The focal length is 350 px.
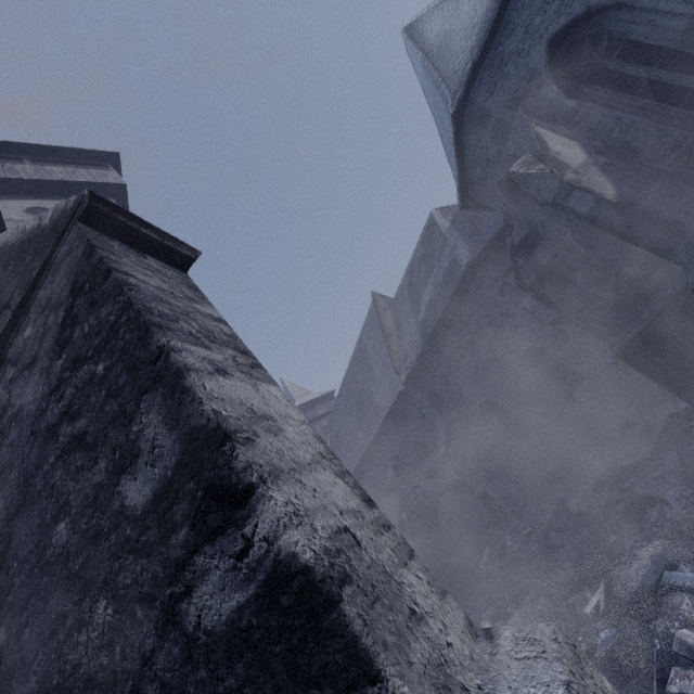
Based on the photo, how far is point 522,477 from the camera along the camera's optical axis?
43.9 feet

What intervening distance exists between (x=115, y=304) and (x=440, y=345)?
1385 centimetres

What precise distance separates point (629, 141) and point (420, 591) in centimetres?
732

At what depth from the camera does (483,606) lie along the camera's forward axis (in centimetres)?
952

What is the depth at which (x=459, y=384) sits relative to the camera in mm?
14266

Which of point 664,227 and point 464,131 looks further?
point 464,131

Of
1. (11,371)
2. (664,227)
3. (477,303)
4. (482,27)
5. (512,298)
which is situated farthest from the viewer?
(477,303)

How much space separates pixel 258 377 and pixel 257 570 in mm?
839

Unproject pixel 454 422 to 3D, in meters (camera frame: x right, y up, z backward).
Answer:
(4.62, -3.23, -14.86)

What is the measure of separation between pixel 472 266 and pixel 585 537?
864cm

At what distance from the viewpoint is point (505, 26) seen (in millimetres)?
6297

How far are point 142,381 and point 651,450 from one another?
1022 centimetres

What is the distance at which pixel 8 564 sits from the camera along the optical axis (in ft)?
4.95

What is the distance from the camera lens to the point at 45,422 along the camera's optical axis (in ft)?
5.00

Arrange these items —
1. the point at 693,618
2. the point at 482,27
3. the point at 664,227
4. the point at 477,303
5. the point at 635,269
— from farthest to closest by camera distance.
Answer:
1. the point at 477,303
2. the point at 635,269
3. the point at 482,27
4. the point at 664,227
5. the point at 693,618

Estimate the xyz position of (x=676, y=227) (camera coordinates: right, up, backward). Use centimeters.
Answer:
(454, 165, -479)

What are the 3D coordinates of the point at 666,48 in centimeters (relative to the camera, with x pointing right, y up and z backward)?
(489, 457, -531)

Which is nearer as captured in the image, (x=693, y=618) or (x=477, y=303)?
(x=693, y=618)

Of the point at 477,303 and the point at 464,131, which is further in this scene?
the point at 477,303

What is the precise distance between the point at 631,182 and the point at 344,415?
69.1 ft

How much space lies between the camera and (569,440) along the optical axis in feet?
38.5

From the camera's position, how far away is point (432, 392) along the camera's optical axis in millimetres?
15398

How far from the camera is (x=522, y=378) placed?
12.3 meters
